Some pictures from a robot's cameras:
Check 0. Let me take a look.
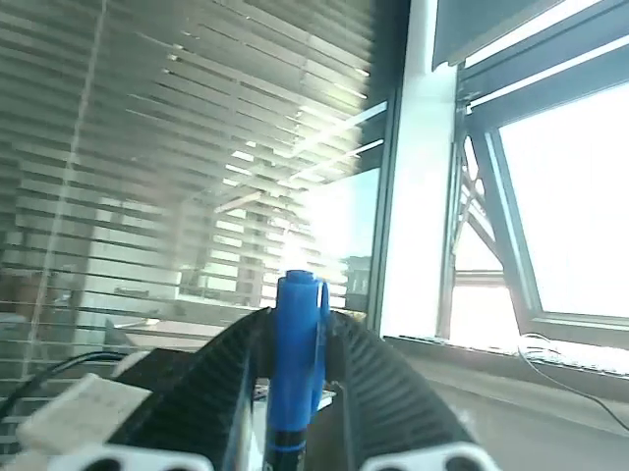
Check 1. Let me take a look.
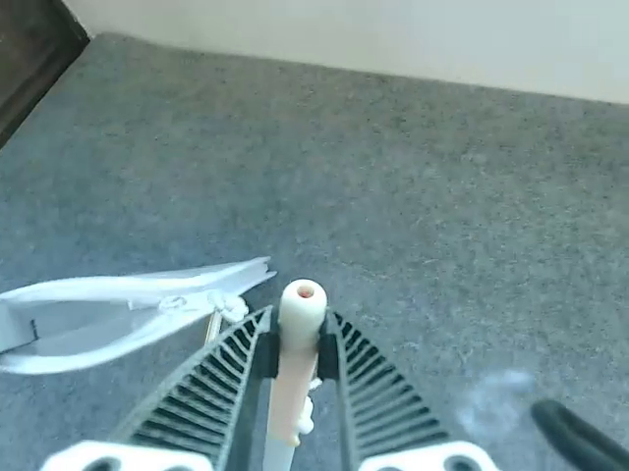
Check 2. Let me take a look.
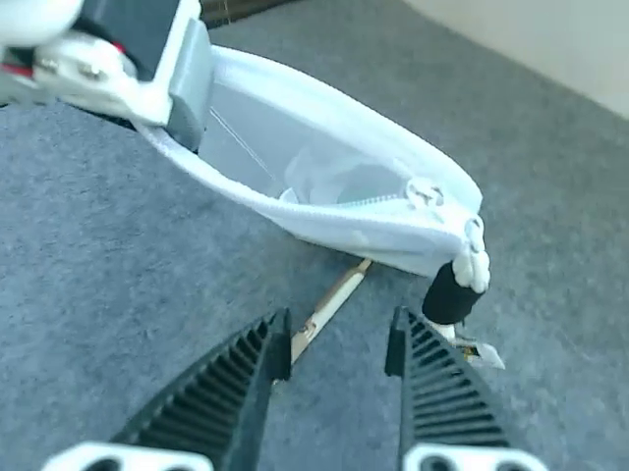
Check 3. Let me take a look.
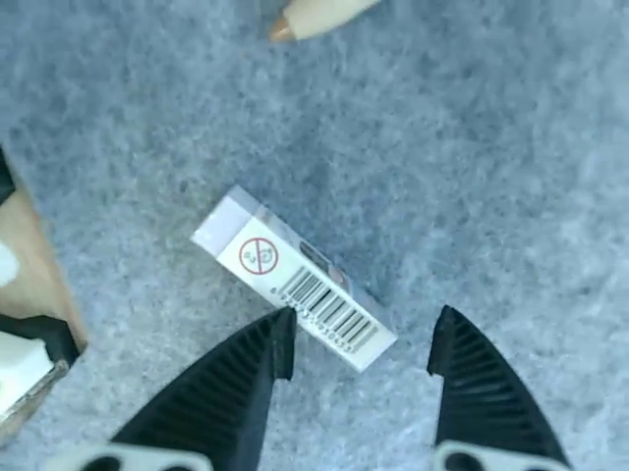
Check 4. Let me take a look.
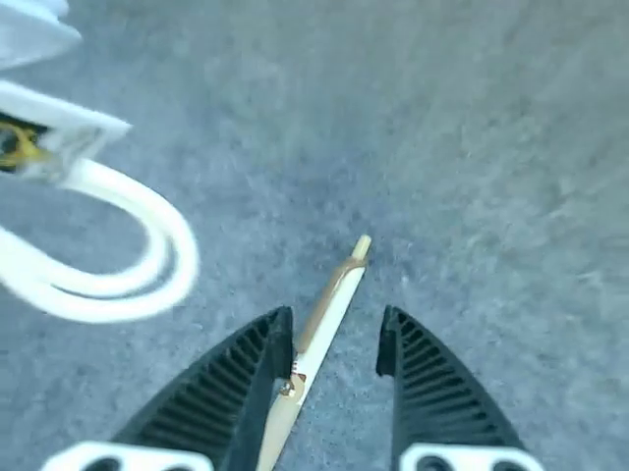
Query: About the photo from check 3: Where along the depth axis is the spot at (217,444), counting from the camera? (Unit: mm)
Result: 82mm
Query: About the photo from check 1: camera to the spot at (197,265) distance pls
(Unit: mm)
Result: 441mm
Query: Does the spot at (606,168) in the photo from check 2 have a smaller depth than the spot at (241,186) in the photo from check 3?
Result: No
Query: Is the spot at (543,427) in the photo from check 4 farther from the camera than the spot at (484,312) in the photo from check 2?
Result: No
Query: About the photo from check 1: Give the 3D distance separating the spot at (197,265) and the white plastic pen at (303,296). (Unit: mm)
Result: 338mm
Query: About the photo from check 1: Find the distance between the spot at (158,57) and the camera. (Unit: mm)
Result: 612mm
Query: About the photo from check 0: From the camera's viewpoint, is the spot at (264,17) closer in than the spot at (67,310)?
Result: No
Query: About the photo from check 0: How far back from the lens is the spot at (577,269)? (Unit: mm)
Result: 865mm
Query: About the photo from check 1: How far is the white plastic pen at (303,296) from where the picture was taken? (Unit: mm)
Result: 126mm
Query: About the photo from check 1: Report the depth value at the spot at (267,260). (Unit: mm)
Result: 424mm
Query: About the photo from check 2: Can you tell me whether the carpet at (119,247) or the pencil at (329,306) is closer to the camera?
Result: The pencil
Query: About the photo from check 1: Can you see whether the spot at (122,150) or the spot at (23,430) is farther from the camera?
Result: The spot at (122,150)
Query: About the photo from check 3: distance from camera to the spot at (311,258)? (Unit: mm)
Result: 116mm
